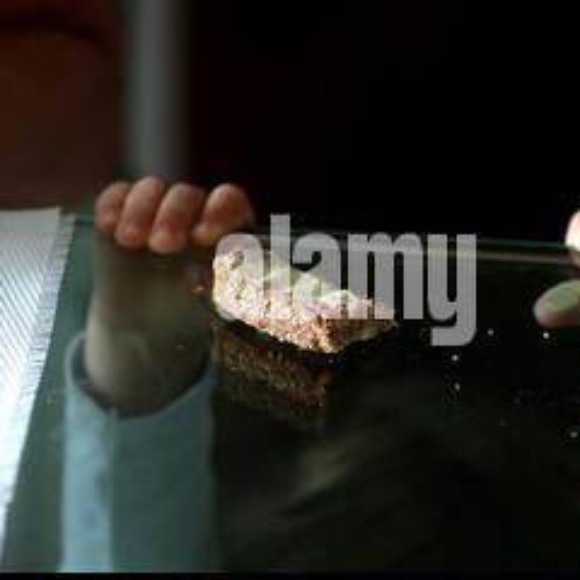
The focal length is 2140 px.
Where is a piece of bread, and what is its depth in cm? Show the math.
Position in the image: (293, 303)
Edge pixels: (213, 269), (383, 332)
Apparent size = sqrt((383 - 213)**2 + (332 - 269)**2) = 181 px
Physical size ~ 6.5 cm
Distance = focal length * physical size / apparent size = 2140 * 6.5 / 181 = 76.9 cm
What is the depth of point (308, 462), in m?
0.70
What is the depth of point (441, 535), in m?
0.68
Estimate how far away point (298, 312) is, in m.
0.77
